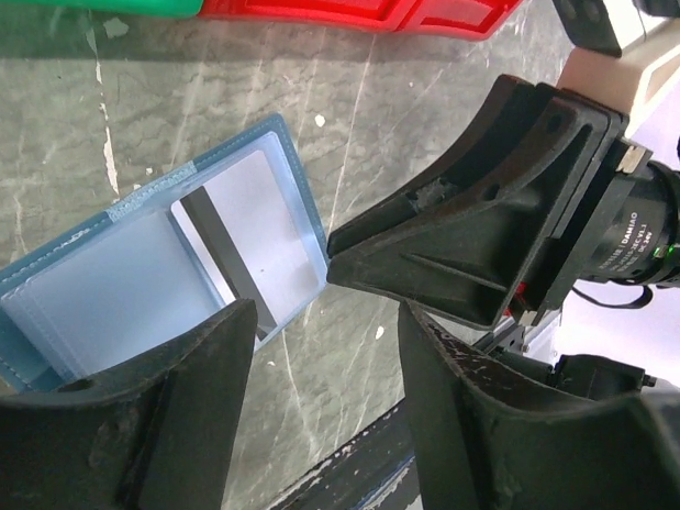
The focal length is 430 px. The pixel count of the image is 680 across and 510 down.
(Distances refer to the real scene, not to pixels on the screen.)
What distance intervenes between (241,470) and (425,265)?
157 mm

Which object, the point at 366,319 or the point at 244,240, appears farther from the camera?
the point at 366,319

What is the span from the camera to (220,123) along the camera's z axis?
0.200 m

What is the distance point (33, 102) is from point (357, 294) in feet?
0.673

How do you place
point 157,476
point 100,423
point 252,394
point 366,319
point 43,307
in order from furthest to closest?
point 366,319, point 252,394, point 43,307, point 157,476, point 100,423

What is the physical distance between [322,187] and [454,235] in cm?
9.6

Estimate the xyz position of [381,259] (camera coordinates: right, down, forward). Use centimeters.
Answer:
(1.9, 0.2, 19.7)

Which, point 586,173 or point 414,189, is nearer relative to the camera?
point 586,173

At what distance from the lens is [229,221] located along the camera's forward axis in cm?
19.9

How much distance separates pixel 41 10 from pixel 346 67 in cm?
15.6

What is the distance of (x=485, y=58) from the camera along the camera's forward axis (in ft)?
1.264

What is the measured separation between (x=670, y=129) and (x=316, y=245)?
0.568 meters

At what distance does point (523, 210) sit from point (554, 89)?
55 mm

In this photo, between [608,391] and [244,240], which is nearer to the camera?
[244,240]

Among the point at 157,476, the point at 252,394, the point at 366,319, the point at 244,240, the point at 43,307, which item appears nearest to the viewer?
the point at 157,476

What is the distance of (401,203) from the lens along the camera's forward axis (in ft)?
0.680

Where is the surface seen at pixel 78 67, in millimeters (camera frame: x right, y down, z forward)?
(-95, -68, 155)

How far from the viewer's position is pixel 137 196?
17.4 cm

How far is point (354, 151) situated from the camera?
27.3 cm

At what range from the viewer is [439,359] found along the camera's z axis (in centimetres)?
10.1

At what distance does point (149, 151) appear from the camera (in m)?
0.178

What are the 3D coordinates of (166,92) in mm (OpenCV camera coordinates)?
(-72, -68, 180)

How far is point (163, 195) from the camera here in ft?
0.582
